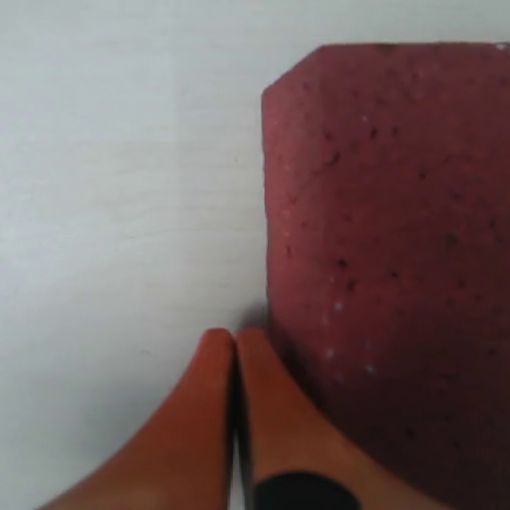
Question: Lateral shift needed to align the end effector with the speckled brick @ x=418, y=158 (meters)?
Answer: right: 0.031 m

